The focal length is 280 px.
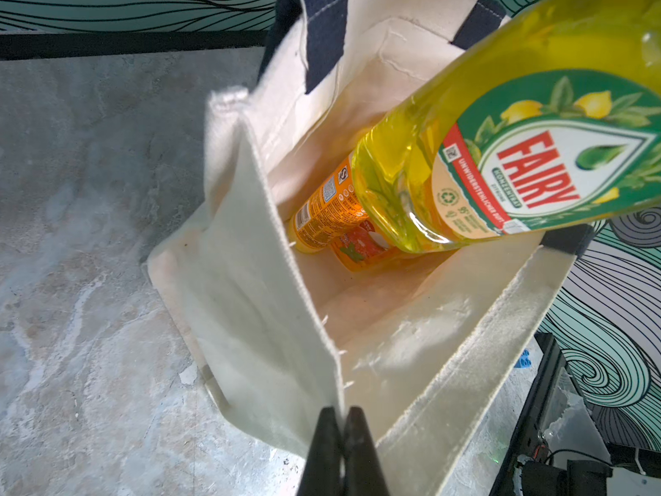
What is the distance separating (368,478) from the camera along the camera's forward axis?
0.064 meters

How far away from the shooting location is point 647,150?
0.311 feet

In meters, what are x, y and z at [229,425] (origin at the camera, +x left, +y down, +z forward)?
(0.097, 0.159, 0.271)

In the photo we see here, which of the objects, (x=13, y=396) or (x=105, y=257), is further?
(x=105, y=257)

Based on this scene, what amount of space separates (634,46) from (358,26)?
117 mm

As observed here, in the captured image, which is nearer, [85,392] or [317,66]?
[317,66]

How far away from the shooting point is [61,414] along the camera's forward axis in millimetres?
219

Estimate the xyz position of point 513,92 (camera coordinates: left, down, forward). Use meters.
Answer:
(-0.071, -0.057, 0.110)

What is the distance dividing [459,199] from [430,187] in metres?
0.017

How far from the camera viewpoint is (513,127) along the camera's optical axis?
11.5 centimetres

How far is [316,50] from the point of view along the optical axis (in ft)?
0.405

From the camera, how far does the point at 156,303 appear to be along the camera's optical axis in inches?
10.59

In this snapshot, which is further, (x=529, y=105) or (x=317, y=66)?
(x=317, y=66)

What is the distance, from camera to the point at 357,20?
0.489 feet

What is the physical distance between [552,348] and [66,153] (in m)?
0.862

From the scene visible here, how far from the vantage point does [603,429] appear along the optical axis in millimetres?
632

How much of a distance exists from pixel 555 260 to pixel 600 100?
14.0cm

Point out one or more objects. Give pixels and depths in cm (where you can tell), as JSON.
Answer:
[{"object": "bag", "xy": [266, 304]}, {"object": "yellow bottle", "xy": [531, 142], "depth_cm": 11.3}]
